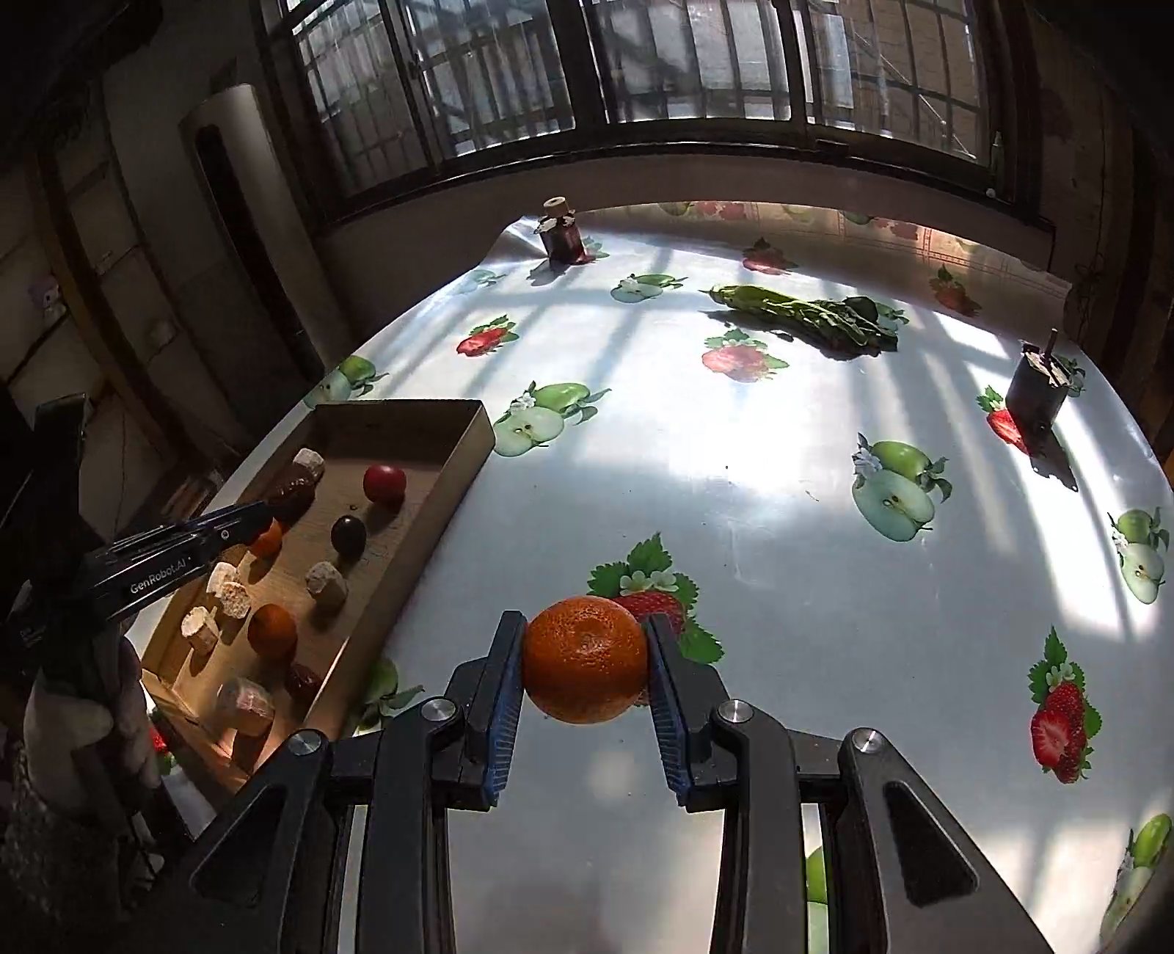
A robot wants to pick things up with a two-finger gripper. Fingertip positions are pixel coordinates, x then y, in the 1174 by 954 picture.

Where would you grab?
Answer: [[322, 546], [384, 556]]

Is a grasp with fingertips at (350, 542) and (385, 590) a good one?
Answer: No

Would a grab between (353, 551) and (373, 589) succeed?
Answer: No

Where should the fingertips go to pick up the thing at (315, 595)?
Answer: [[310, 610], [359, 570]]

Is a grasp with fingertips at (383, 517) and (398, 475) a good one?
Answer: Yes

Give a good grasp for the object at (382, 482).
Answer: [[348, 506], [439, 484]]

